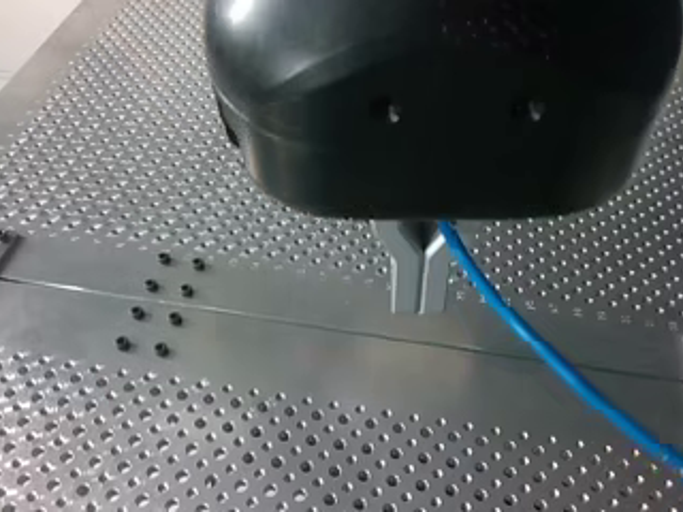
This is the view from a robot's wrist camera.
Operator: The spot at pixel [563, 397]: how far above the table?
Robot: 0 millimetres.
